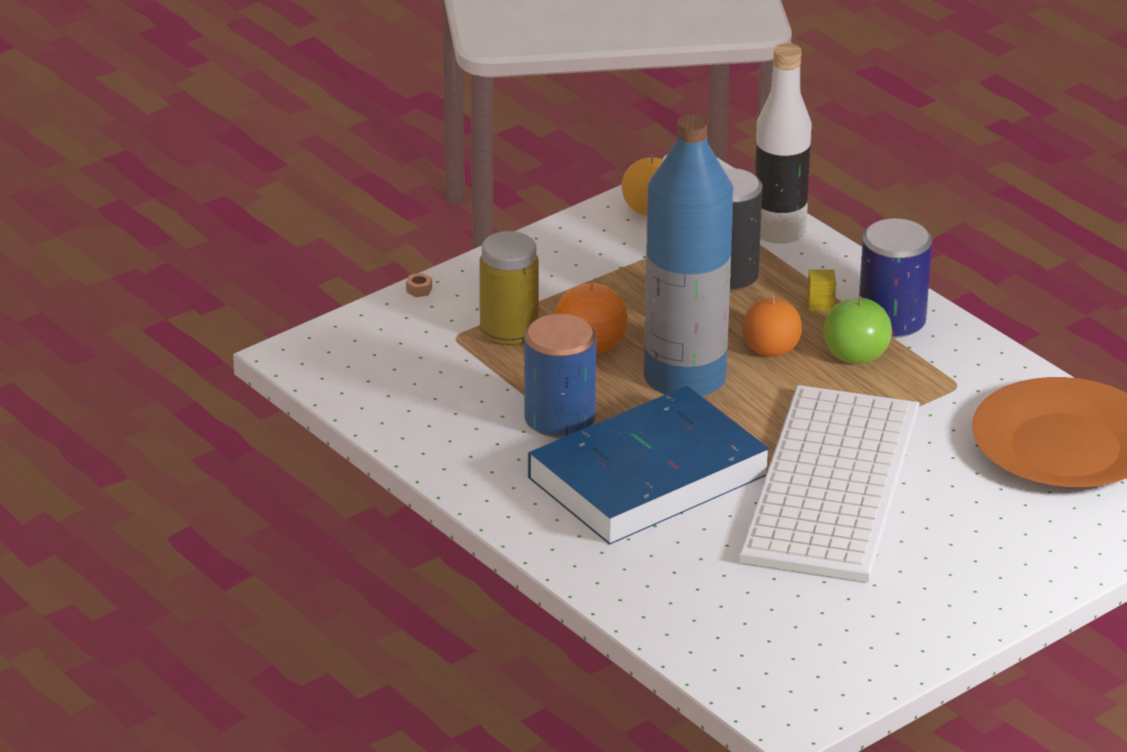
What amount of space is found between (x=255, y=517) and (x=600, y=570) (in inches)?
47.39

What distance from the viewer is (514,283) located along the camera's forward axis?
412.0 centimetres

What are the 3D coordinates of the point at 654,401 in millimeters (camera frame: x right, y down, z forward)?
(94, 26, 4031)

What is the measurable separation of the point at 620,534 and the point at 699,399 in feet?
0.706

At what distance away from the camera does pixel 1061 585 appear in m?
3.836

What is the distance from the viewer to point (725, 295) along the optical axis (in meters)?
4.049

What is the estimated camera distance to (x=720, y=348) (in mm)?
4079

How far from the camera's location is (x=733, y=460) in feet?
12.944

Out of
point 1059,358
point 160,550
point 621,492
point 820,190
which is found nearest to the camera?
point 621,492

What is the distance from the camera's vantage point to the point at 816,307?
4227 millimetres

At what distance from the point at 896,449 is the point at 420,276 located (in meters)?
0.592

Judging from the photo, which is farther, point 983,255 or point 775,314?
point 983,255

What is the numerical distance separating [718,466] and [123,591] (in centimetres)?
116.4

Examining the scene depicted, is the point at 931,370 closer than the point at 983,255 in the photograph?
Yes

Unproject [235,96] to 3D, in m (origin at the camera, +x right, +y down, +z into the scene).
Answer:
(-0.491, -0.419, 5.838)

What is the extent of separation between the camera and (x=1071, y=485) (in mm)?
3935

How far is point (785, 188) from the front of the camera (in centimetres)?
430.1
